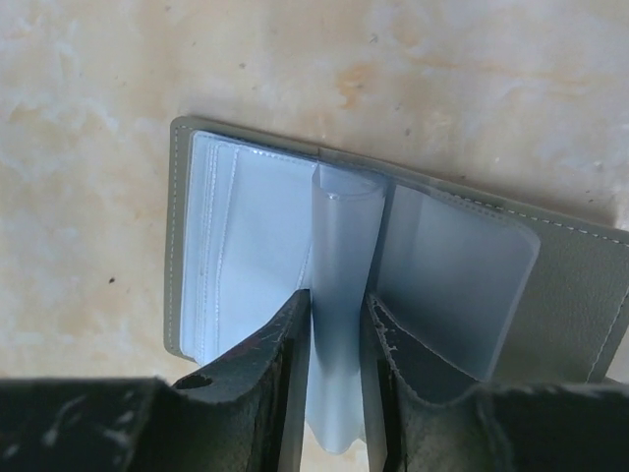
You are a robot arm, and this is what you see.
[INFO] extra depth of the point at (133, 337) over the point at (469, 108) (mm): 83
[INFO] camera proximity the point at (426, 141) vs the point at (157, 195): point at (426, 141)
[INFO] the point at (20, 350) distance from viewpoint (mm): 246
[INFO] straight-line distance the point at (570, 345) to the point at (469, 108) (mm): 80
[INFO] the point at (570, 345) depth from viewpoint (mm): 126
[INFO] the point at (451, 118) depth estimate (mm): 128
